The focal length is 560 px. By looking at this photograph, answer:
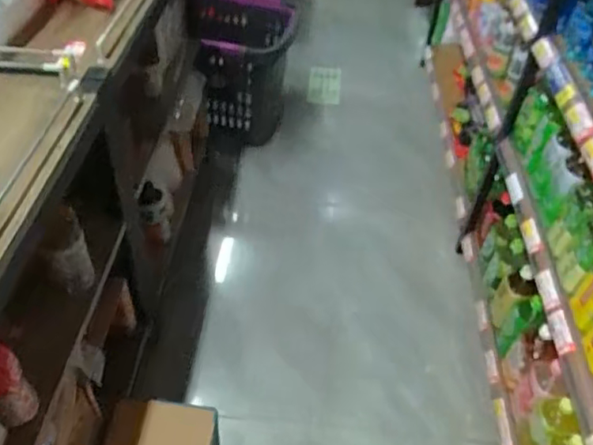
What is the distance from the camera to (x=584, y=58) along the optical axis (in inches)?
47.71

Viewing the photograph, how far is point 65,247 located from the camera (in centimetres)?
100.9

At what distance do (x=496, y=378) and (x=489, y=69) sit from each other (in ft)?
3.17

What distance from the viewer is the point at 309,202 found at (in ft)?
7.01

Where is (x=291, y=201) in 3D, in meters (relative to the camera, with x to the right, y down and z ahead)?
(-0.020, -0.080, 2.151)

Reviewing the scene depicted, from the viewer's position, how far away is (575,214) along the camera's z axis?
3.885ft

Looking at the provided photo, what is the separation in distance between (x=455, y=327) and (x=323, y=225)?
2.022 feet

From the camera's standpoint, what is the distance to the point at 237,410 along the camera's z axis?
152.6 cm

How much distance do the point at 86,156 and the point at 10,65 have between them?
25.5cm

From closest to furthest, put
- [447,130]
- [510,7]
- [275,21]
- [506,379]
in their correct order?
[506,379], [510,7], [275,21], [447,130]

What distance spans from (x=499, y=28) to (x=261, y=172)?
3.276 feet

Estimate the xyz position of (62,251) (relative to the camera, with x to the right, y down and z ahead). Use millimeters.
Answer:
(-416, 51, 1007)

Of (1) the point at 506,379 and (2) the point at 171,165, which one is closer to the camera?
(1) the point at 506,379

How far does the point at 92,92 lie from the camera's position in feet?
3.09

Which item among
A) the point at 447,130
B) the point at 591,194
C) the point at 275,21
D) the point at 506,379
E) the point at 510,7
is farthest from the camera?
the point at 447,130

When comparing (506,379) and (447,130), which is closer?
(506,379)

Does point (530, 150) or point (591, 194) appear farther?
point (530, 150)

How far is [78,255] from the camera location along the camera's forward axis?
3.363ft

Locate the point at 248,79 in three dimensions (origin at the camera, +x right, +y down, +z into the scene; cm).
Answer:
(-17.7, -52.9, 205.0)

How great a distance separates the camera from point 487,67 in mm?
1832

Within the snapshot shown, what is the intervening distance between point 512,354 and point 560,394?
17.6 centimetres

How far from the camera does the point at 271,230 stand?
207.6 centimetres

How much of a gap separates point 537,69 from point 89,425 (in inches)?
51.80
